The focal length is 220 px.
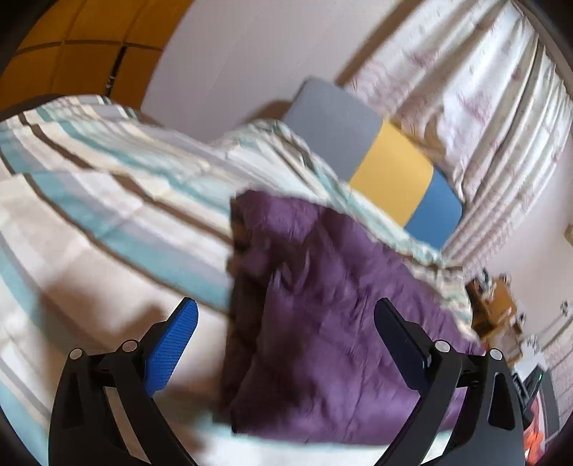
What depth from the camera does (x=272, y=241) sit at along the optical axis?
0.21m

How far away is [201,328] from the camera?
0.15m

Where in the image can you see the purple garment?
[322, 305]

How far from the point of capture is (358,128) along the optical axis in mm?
821

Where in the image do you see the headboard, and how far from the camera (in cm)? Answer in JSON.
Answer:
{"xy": [390, 169], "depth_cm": 88.6}

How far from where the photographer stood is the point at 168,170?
262mm

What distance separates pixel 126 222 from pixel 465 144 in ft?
4.53

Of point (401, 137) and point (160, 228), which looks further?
point (401, 137)

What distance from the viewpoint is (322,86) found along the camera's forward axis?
2.510ft

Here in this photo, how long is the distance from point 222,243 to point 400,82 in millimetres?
1187

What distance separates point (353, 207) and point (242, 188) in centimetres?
62.7

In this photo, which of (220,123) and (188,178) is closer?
(188,178)

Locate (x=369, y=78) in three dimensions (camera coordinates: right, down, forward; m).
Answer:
(0.409, -0.804, 0.837)

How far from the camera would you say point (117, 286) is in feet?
0.43

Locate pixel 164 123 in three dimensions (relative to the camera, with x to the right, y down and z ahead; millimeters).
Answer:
(-787, -749, 1122)

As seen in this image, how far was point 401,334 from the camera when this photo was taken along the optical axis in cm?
8.0

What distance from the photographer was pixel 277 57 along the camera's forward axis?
0.89 metres

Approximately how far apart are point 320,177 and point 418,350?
0.81 meters

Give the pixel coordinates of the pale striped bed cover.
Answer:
(90,201)

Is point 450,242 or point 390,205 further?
point 450,242
